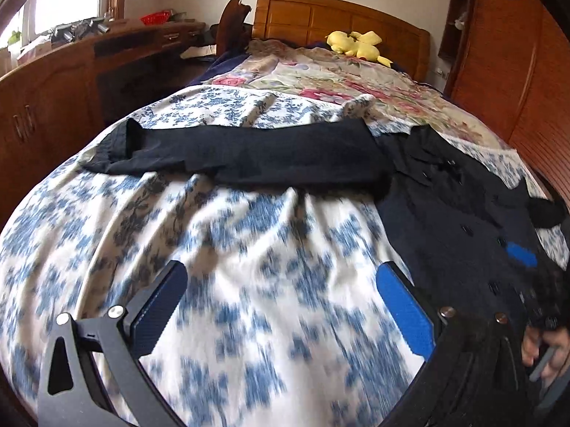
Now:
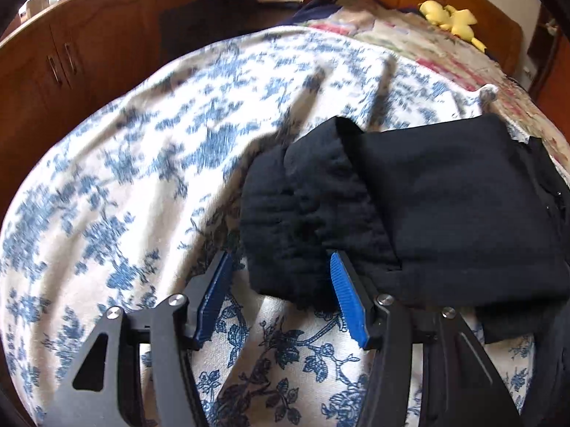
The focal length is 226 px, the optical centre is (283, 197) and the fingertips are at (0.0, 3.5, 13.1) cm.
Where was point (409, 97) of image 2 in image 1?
[270, 125]
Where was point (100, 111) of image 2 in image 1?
[64, 163]
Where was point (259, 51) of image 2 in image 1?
[166, 113]
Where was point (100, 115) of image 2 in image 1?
[65, 166]
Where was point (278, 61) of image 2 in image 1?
[177, 119]
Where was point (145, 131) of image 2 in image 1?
[94, 174]
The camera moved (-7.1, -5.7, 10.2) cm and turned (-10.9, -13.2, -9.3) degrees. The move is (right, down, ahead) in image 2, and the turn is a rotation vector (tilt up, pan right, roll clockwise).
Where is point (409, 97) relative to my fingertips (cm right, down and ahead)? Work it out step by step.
Same point in image 1: (270, 125)
Lens distortion: too large to triangulate
Estimated depth ≈ 21.7 cm
Right of the camera ≈ 14.9 cm
Down from the camera ≈ -11.9 cm
From the fingertips = (right, down, depth) − fingertips = (14.9, -11.9, 21.7) − (0.0, 3.5, 13.1) = (14.9, -15.4, 8.6) cm
Between the fingers? no
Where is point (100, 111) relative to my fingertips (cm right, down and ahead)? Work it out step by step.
Same point in image 1: (64, 163)
Lens distortion: too large to triangulate
Estimated depth ≈ 15.4 cm
Right of the camera ≈ -18.0 cm
Down from the camera ≈ -8.5 cm
From the fingertips = (right, down, depth) − fingertips = (-18.0, -8.5, 15.4) − (0.0, 3.5, 13.1) = (-18.0, -12.0, 2.3) cm
Between the fingers? no
